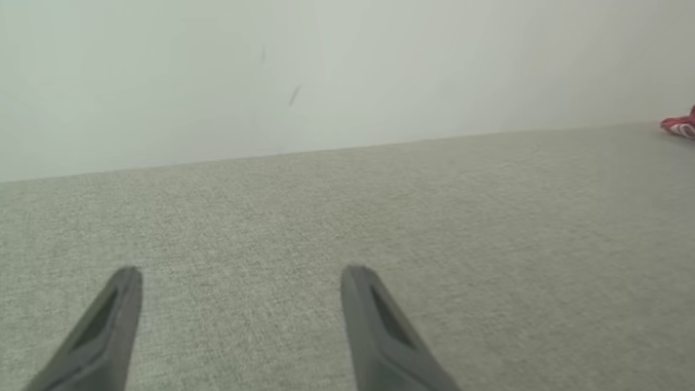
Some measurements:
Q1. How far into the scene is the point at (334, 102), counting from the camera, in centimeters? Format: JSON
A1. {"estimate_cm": 53.2}

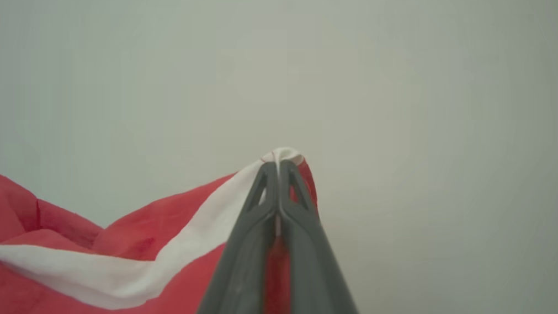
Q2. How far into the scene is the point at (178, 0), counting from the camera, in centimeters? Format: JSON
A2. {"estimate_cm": 42.0}

